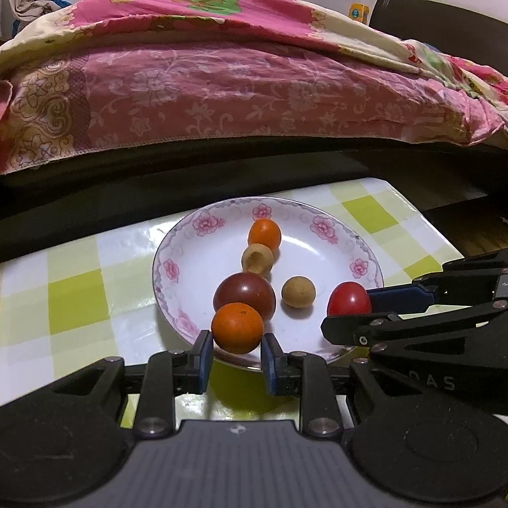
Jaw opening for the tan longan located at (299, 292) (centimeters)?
2.8 centimeters.
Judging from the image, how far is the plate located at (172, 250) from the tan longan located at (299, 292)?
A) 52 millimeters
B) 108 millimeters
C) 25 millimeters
B) 108 millimeters
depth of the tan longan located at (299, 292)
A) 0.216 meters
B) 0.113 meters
A) 0.216 meters
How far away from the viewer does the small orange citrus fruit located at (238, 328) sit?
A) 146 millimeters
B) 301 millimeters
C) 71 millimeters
A) 146 millimeters
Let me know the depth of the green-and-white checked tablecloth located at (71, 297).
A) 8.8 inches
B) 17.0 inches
A) 8.8 inches
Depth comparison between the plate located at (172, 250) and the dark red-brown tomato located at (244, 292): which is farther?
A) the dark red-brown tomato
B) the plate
B) the plate
